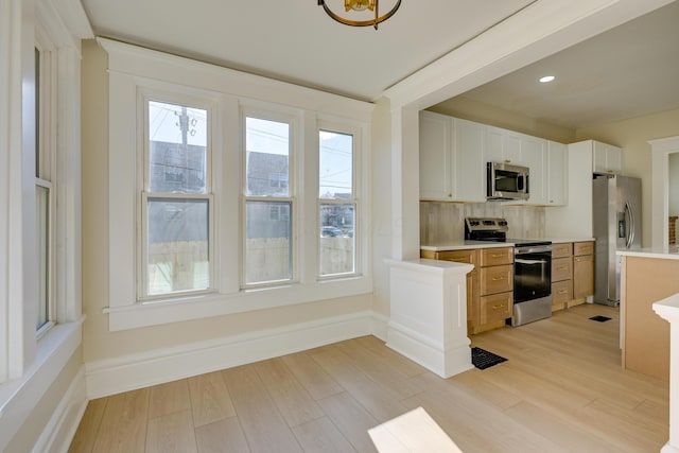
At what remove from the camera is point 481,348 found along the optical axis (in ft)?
9.45

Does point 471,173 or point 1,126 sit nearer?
point 1,126

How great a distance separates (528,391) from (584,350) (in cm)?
115

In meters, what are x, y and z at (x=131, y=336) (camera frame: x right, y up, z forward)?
(-1.53, -0.81, 2.22)

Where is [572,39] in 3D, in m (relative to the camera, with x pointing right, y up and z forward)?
(1.41, 1.13, 1.84)

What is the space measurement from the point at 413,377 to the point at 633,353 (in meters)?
1.77

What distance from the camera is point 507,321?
3.50m

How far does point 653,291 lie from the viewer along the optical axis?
2322mm

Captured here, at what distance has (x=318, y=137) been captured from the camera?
3.01 m

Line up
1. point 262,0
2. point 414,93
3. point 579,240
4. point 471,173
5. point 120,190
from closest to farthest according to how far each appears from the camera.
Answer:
point 262,0 < point 120,190 < point 414,93 < point 471,173 < point 579,240

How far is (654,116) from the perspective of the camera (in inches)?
174

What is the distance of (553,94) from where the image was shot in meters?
3.70

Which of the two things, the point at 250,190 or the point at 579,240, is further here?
the point at 579,240

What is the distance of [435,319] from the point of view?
2.49m

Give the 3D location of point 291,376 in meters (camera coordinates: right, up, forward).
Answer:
(-0.38, -1.18, 2.39)

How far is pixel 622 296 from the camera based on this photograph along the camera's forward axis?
2465 millimetres

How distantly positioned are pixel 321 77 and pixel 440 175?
1617mm

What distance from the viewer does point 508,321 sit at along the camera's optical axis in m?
3.49

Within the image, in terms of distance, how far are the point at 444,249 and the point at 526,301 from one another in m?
1.45

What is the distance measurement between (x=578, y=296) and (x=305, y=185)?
162 inches

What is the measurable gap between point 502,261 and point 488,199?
32.6 inches

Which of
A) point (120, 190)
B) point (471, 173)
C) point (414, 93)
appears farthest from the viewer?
point (471, 173)

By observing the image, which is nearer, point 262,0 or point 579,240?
point 262,0
